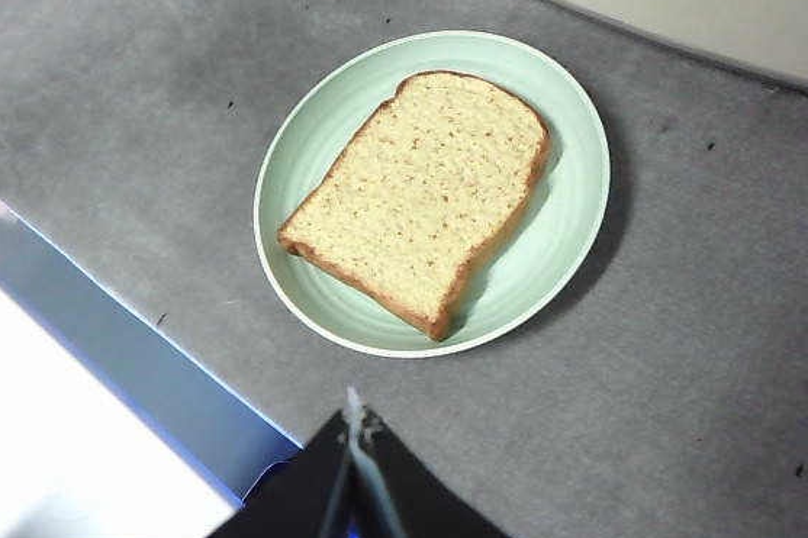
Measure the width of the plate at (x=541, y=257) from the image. 19.4cm
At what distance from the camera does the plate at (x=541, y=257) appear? 34.6cm
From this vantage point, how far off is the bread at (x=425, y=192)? 35.7cm
